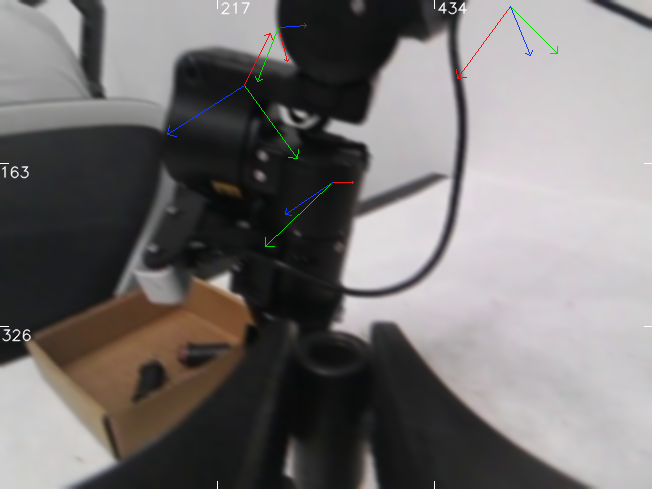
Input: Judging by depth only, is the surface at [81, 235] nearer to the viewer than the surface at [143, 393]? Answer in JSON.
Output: {"result": false}
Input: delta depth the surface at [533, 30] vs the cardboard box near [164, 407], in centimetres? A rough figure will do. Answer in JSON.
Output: {"result_cm": 35}
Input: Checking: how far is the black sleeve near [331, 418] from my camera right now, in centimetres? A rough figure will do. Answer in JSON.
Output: {"result_cm": 10}
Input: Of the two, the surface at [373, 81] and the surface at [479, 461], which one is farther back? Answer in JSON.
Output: {"result": "surface at [373, 81]"}
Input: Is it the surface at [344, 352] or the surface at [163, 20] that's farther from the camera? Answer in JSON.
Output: {"result": "surface at [163, 20]"}
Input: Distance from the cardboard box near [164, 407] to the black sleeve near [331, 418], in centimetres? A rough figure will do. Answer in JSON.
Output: {"result_cm": 31}
